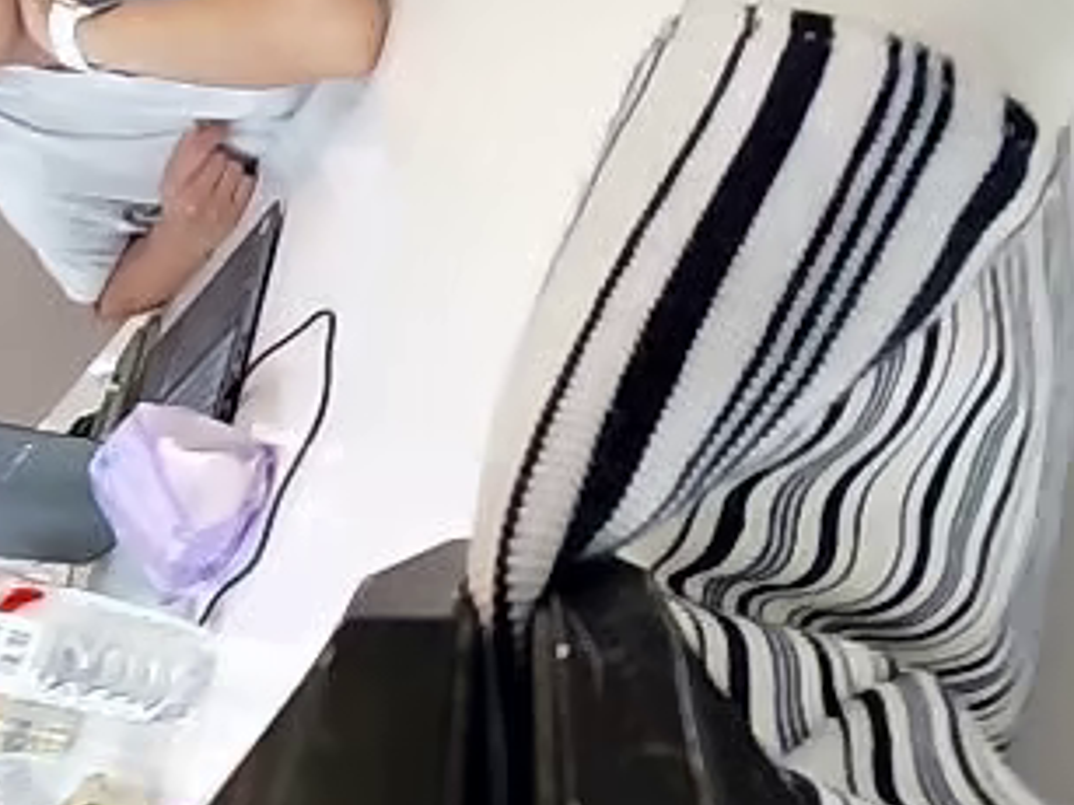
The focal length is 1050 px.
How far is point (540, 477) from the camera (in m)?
0.078
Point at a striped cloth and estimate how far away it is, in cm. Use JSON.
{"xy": [809, 232], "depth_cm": 8.0}
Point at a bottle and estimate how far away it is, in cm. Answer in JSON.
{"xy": [12, 635], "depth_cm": 57.6}
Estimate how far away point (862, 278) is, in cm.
8.3
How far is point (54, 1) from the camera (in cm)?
87.7
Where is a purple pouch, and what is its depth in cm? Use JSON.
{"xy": [180, 481], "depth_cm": 65.6}
